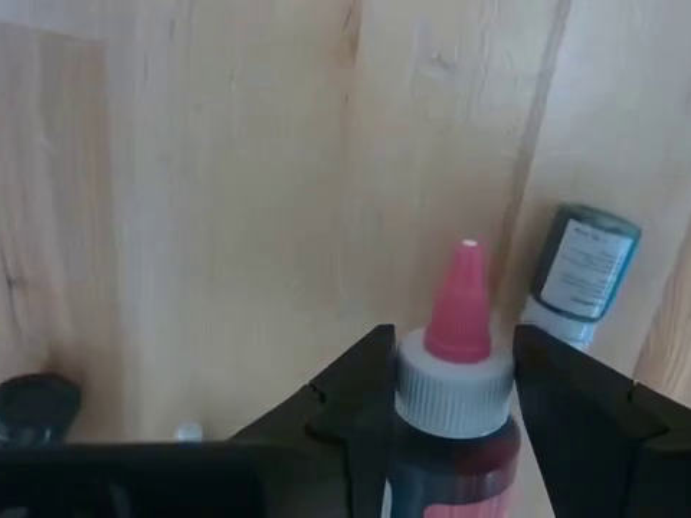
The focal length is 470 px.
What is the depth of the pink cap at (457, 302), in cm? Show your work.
Actual span ≈ 1.1 cm
Endpoints: (435, 302), (487, 302)
Span in pixels = 487 - 435 = 52 px
Distance = focal length · actual span / span in pixels = 470 · 1.1 / 52 = 9.9 cm
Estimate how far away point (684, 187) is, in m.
0.115
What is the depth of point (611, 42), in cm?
10.3
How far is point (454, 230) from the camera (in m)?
0.115
